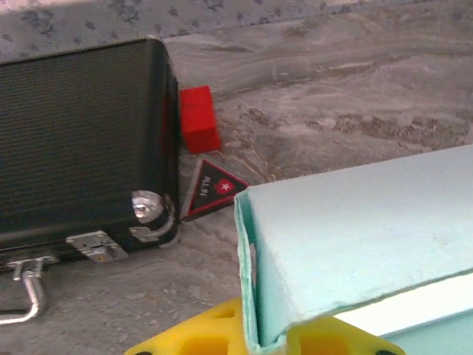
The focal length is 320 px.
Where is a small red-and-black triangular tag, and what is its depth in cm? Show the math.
Position in the image: (213, 188)
Opposite edges: (199, 217), (225, 170)
Span in the image = √((225 − 199)² + (217 − 170)²) = 54 px
Real span ≈ 4.8 cm
Distance = focal length × real span / span in the image = 320 × 4.8 / 54 = 28.4 cm
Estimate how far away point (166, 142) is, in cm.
25.0
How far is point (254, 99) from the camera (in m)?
0.344
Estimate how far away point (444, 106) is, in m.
0.313
